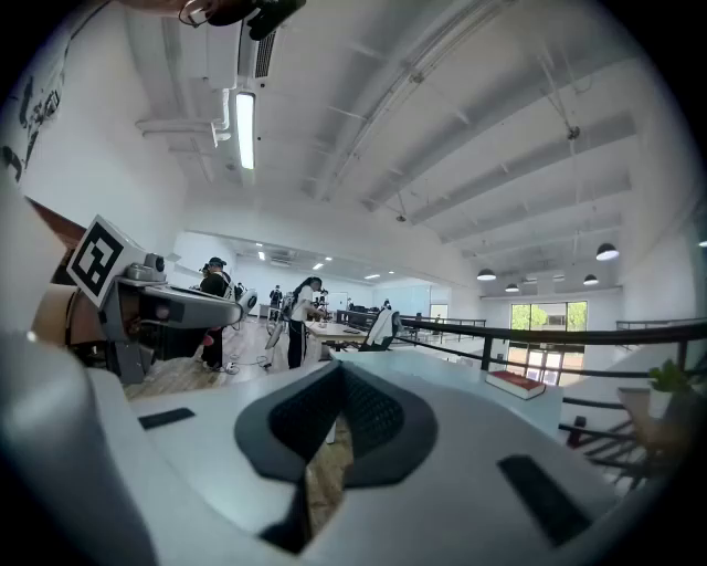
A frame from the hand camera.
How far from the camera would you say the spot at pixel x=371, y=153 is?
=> I'd say 259.6 cm.
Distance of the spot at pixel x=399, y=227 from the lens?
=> Close to 457.6 cm.
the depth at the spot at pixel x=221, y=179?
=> I'd say 282.1 cm.
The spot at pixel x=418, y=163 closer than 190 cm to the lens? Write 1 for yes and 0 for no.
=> 0
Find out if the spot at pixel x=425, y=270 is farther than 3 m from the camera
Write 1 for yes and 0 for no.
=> 1
